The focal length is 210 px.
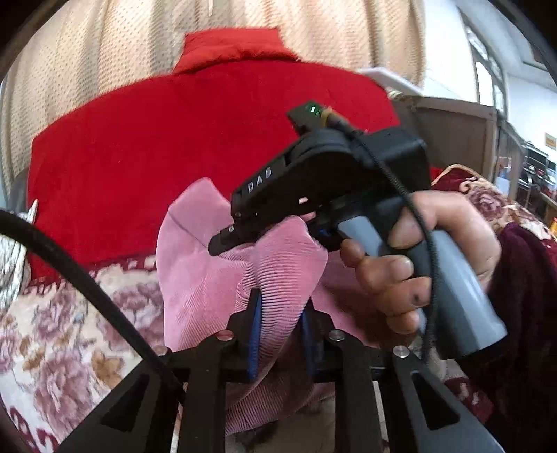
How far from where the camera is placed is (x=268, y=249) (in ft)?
0.391

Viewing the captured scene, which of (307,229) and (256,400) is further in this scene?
(307,229)

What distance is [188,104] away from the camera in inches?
17.49

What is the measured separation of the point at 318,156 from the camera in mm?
94

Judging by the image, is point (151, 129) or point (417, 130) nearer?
point (151, 129)

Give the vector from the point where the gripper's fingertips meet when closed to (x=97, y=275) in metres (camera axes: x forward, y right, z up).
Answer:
(0.154, -0.328, -0.031)

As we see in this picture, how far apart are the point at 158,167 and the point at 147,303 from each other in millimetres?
329

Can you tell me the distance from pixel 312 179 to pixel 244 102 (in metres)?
0.504

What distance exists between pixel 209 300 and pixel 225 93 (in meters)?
0.559

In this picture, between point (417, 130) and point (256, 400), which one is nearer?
point (256, 400)

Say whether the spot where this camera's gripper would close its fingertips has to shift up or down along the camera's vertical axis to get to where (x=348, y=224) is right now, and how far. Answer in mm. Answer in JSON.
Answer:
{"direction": "up", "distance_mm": 44}

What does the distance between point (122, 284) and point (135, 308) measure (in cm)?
6.6

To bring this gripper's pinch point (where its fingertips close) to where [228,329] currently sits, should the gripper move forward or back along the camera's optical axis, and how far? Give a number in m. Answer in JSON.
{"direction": "back", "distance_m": 0.049}

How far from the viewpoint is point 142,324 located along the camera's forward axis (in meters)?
0.210

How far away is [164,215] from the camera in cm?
41.6

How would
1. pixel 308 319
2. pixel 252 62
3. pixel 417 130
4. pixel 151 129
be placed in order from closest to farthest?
pixel 308 319 → pixel 151 129 → pixel 252 62 → pixel 417 130

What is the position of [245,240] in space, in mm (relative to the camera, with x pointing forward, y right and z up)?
(151, -23, -1)

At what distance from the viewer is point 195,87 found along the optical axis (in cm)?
44.9

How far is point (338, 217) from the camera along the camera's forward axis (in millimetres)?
122

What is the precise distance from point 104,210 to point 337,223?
1.697 ft

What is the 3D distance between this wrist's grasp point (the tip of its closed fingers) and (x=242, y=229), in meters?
0.050

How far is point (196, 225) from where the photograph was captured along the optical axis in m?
0.160

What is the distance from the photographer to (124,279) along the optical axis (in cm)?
27.4

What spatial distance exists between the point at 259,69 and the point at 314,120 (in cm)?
54.6

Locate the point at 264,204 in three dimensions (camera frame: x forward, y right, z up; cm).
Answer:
(12.2, -0.8, 2.0)

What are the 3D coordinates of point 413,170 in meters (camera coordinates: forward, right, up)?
(0.097, 0.075, 0.038)

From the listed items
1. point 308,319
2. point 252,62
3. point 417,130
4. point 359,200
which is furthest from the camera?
point 417,130
